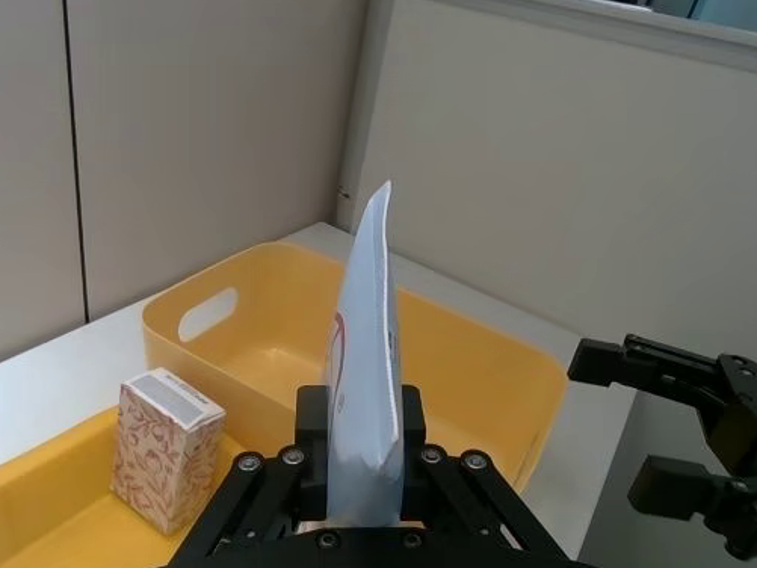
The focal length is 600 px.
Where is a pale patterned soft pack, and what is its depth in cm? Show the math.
Location: (171, 428)
Endpoints: (118, 443), (215, 461)
Size in pixels = √((215 − 118)² + (461 − 443)²) = 99 px
Physical size ≈ 6.8 cm
Depth = focal length × physical size ÷ size in pixels = 600 × 6.8 ÷ 99 = 41.2 cm
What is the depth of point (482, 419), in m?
0.541
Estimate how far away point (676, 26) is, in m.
0.598
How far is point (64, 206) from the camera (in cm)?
52.7
